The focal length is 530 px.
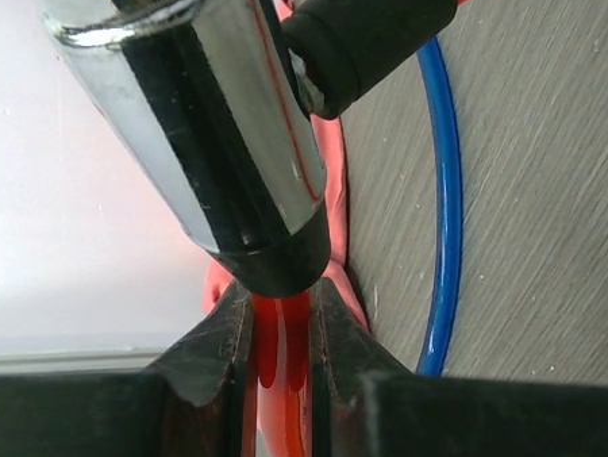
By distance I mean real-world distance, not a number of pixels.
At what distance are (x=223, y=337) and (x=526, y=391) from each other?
6.8 cm

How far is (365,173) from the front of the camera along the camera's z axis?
392 mm

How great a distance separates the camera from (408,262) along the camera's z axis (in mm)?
336

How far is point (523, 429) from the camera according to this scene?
3.3 centimetres

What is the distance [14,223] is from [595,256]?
0.659 m

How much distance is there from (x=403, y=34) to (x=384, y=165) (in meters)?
0.293

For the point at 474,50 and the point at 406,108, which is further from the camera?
the point at 406,108

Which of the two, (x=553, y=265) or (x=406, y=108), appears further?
(x=406, y=108)

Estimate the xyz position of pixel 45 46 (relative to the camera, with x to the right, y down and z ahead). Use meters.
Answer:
(-0.271, -0.190, 0.540)

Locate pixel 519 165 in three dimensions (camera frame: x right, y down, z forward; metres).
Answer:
(0.100, -0.029, 0.248)

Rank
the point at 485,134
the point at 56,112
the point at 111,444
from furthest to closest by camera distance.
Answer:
the point at 56,112 → the point at 485,134 → the point at 111,444

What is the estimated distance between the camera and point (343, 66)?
73 millimetres

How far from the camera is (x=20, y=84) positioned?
558 millimetres

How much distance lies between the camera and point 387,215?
361 mm

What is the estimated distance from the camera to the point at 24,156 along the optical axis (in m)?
0.608

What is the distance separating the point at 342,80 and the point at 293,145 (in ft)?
0.037

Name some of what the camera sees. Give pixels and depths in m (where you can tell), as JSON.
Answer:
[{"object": "chrome lock cylinder", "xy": [192, 102], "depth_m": 0.060}, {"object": "red cable", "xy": [284, 365]}, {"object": "black sleeve", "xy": [374, 14], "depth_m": 0.073}]

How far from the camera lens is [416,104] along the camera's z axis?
1.080 ft
